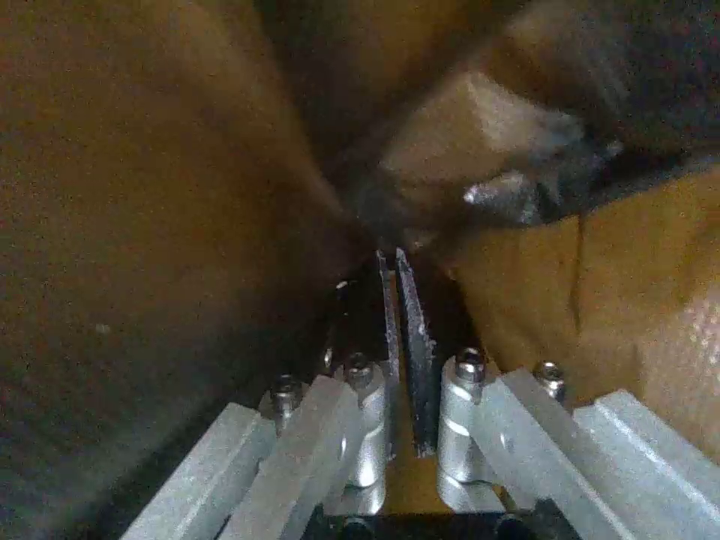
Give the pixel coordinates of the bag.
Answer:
[481,150]

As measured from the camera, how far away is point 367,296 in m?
0.119
